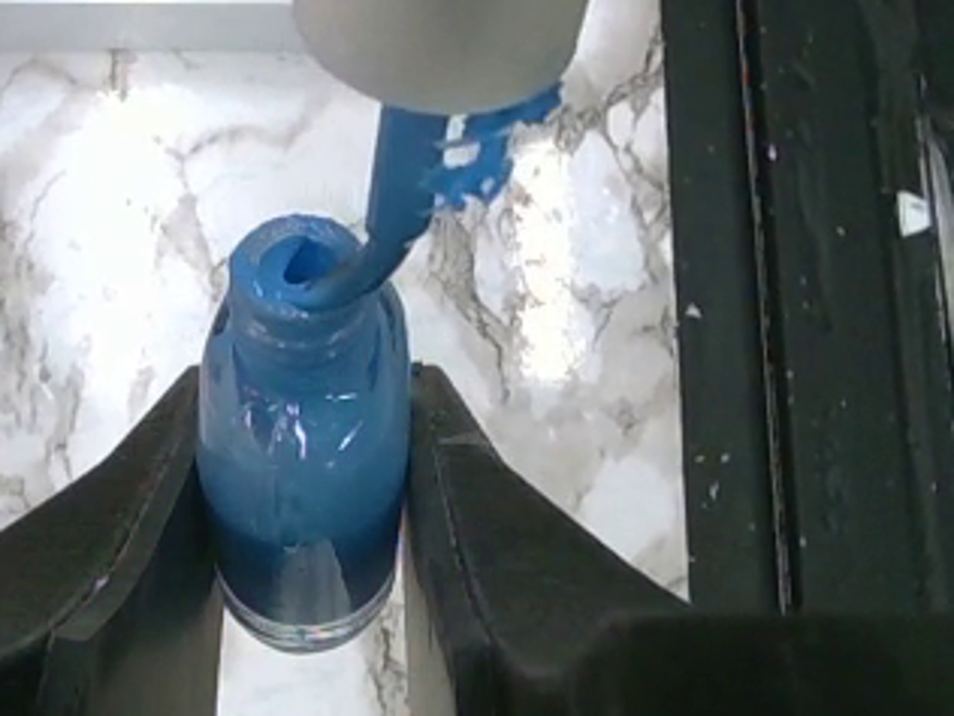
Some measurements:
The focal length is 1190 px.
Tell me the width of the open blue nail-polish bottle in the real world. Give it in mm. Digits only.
19

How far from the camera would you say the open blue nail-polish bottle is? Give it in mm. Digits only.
104

